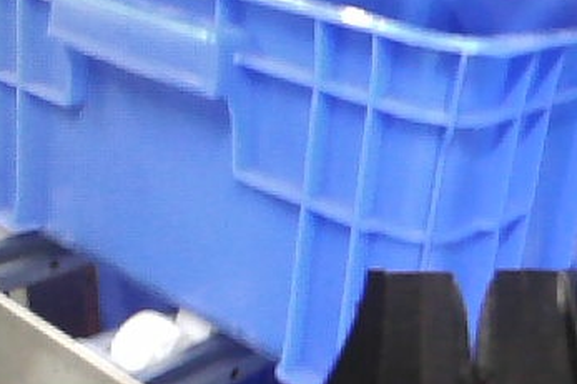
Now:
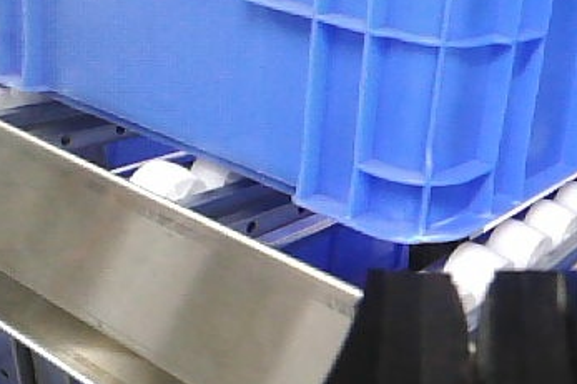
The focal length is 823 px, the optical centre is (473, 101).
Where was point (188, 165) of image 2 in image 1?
[174, 314]
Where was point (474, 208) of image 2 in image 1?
hidden
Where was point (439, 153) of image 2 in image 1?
hidden
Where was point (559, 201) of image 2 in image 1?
hidden
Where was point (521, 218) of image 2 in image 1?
hidden
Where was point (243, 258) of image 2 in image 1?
out of view
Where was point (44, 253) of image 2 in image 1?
out of view
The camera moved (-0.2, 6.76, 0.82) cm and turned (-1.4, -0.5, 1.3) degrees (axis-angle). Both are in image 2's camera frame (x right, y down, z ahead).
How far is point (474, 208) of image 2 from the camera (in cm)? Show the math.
Same point in image 1: hidden, so can't triangulate
Estimated depth ≈ 35.4 cm
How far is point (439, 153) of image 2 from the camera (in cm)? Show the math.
Same point in image 1: hidden, so can't triangulate
Estimated depth ≈ 32.8 cm
